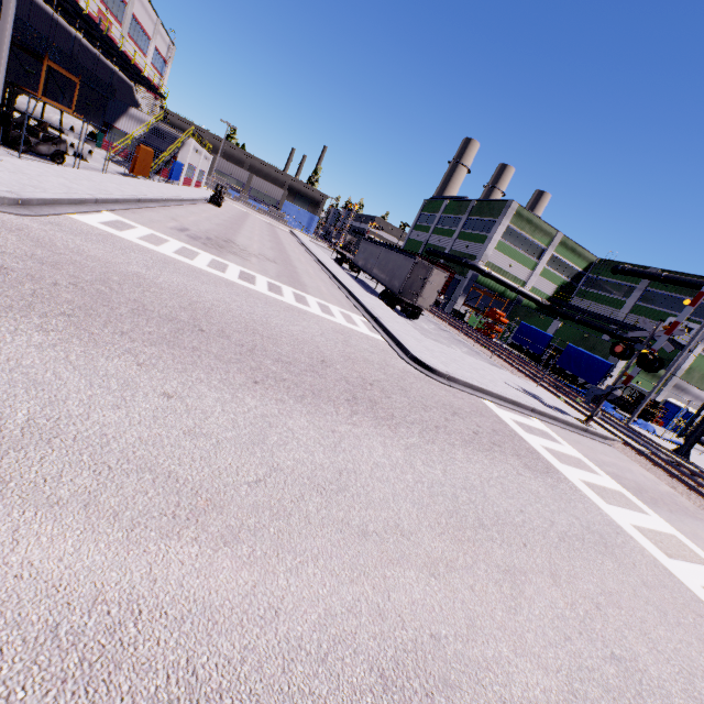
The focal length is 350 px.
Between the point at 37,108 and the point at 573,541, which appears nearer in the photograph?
the point at 573,541

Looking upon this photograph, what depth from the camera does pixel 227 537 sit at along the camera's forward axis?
3.07 m

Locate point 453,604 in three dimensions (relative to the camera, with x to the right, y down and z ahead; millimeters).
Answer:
(1019, 2528, 3525)

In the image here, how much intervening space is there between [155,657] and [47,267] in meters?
6.78

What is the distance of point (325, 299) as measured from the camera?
52.2 ft

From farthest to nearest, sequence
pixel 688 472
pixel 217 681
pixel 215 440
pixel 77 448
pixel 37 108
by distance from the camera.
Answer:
1. pixel 37 108
2. pixel 688 472
3. pixel 215 440
4. pixel 77 448
5. pixel 217 681

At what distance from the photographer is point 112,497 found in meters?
2.93

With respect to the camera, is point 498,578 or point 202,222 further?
point 202,222

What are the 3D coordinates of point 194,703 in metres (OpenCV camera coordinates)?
(-0.91, 2.03, 2.03)

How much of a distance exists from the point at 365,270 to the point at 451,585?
29957 millimetres

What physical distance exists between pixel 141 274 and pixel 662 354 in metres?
47.2

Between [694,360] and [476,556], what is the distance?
1779 inches

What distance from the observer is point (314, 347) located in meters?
8.98

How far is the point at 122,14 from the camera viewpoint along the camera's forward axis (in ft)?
106

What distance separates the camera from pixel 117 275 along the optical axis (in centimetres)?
739

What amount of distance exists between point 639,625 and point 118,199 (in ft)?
61.8

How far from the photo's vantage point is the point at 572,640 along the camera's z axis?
3805mm

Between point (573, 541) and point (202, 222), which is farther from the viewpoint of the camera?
point (202, 222)

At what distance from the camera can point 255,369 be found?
6332 millimetres

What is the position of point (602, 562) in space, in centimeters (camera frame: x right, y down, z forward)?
(400, 337, 562)

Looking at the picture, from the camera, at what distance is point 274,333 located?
8.53m

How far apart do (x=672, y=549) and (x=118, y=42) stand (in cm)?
5094

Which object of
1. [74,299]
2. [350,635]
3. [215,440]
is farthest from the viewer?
[74,299]
